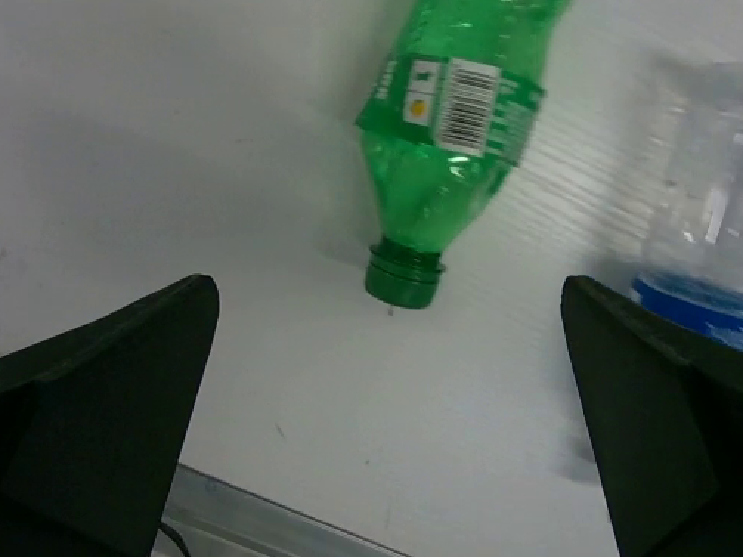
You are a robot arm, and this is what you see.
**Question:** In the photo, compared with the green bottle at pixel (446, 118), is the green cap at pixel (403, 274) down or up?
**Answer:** down

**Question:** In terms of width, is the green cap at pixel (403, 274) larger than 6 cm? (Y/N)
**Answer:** N

